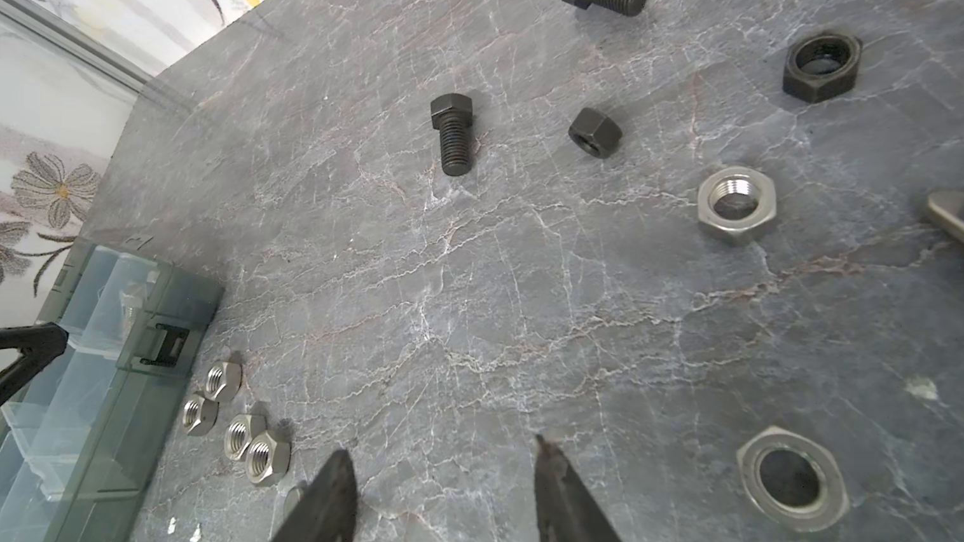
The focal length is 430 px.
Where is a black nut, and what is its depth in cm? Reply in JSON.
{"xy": [823, 59], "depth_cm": 16.2}
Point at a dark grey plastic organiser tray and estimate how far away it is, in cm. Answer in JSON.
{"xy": [93, 485], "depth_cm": 28.2}
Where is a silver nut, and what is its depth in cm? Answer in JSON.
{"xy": [738, 202], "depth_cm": 15.8}
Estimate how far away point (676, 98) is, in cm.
19.1
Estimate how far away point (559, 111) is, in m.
0.224
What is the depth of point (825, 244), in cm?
14.4
